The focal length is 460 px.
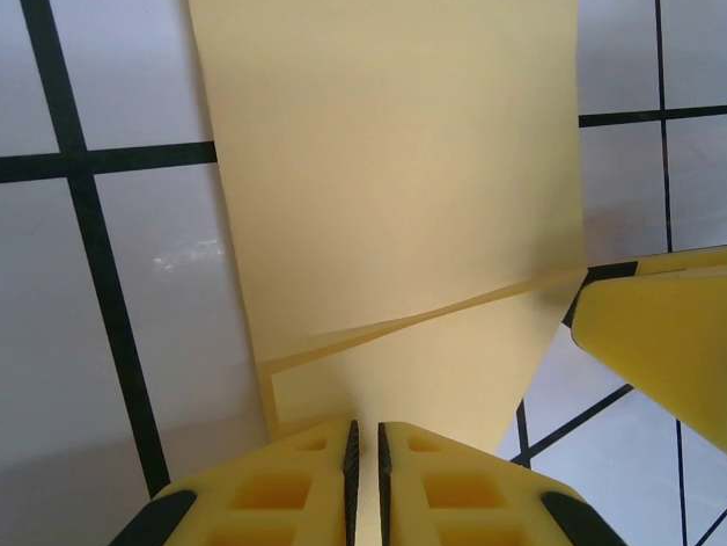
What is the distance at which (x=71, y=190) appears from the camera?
0.08 metres

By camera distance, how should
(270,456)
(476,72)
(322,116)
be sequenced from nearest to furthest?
(270,456) < (322,116) < (476,72)

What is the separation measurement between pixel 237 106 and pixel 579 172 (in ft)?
0.37

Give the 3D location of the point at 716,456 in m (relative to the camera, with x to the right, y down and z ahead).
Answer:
(0.173, 0.090, 0.222)

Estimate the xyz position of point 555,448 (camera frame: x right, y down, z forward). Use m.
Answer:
(0.064, 0.058, 0.152)

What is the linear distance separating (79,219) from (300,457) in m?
0.05

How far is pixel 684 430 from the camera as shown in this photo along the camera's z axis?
0.667 ft

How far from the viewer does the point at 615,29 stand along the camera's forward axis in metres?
0.16

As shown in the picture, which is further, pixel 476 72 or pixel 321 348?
pixel 476 72

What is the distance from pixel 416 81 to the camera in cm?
10.8

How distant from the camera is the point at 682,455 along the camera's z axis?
0.20 m

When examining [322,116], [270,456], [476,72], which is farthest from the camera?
[476,72]

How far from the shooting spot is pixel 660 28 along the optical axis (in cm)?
17.4

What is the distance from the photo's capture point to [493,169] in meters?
0.12

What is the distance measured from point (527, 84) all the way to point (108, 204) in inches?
4.52

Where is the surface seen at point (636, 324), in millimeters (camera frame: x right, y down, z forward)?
(57, 11, 96)

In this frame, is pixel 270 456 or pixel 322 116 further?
pixel 322 116

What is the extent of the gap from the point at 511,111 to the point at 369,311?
72 mm

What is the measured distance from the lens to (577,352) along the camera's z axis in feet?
0.51

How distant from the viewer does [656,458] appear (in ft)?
0.63

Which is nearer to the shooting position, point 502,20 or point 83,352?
point 83,352

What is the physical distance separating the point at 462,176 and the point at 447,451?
0.07 m

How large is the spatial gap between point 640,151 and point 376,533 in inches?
6.33
